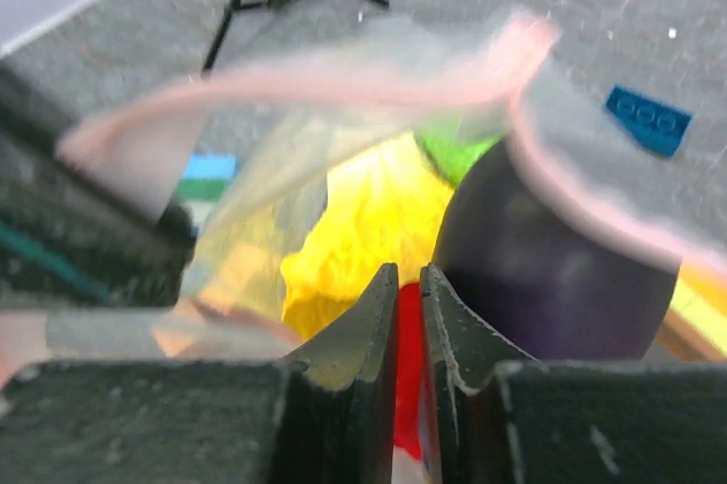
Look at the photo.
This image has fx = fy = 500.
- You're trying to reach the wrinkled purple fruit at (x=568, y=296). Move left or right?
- Easy: right.
